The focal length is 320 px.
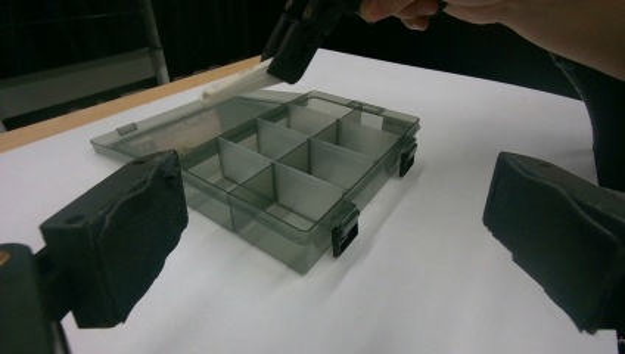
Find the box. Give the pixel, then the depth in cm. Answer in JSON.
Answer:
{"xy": [295, 183], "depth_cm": 24.3}

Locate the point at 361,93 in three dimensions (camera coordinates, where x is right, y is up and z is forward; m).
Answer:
(0.076, 0.129, 0.494)

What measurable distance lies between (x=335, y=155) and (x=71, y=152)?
27.2 cm

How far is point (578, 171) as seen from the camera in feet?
1.07

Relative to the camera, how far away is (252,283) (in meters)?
0.20

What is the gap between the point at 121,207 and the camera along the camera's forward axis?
0.06m

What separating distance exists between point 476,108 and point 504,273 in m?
0.32

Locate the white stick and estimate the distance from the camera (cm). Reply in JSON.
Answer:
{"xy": [235, 80], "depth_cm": 22.7}

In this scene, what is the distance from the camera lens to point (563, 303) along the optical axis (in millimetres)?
69

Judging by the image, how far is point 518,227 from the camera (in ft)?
0.26

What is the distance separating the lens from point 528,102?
49.1 cm

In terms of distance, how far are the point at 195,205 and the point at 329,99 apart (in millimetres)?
191

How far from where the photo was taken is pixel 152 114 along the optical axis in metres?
0.41

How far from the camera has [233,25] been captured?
178.0cm

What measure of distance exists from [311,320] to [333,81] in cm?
43.1

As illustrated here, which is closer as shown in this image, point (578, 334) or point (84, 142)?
point (578, 334)

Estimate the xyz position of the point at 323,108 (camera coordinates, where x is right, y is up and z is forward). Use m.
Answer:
(0.012, 0.078, 0.363)

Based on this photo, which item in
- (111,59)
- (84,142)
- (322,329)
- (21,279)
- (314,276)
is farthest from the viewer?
(111,59)

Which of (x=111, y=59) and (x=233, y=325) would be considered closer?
(x=233, y=325)
